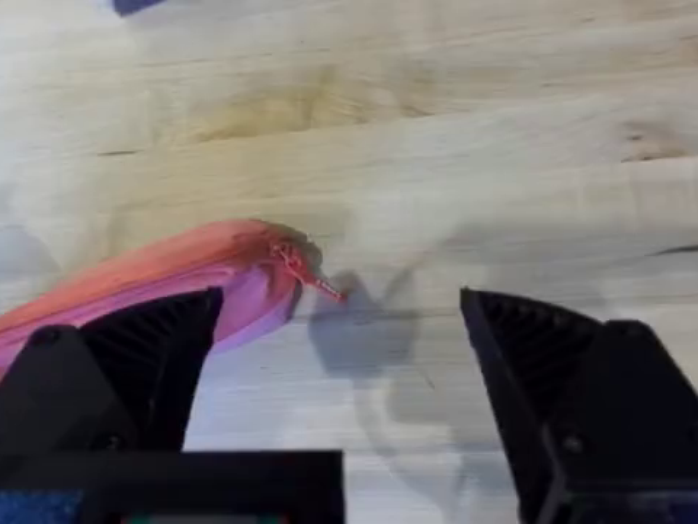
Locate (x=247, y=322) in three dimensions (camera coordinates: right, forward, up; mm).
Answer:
(-66, 349, -40)

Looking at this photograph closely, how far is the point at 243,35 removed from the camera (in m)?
0.390

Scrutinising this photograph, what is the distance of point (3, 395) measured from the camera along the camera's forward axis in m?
0.120

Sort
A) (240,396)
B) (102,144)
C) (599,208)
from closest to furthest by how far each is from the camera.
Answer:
1. (599,208)
2. (240,396)
3. (102,144)

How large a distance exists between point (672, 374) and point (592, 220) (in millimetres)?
245

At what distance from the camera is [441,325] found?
1.175 feet

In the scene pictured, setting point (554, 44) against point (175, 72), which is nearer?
point (554, 44)

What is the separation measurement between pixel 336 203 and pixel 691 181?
228 millimetres

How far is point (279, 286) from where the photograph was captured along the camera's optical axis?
1.163 ft

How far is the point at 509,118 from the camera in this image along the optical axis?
0.359 meters

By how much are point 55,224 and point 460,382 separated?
32.2 centimetres

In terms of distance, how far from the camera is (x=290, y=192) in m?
0.378

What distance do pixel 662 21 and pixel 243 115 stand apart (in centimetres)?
28.8

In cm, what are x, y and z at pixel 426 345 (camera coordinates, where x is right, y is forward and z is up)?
(5.2, 35.9, -5.6)

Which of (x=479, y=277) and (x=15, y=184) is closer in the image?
(x=479, y=277)

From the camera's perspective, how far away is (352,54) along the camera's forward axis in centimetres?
37.7

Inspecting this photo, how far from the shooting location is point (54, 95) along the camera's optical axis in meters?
0.410

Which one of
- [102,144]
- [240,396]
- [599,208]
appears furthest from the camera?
[102,144]

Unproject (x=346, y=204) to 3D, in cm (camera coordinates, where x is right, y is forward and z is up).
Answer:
(-0.2, 37.2, 4.0)

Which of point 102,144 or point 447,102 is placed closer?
point 447,102

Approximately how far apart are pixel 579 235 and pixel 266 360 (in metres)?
0.226

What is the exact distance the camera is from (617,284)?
13.53 inches
